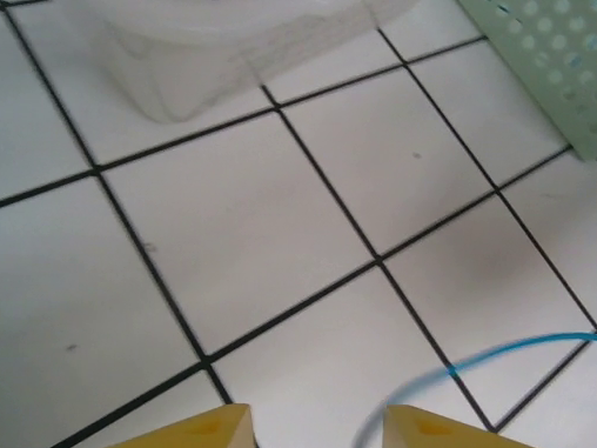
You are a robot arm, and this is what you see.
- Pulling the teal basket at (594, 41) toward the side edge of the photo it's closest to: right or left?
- right
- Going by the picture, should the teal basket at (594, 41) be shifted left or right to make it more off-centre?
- right
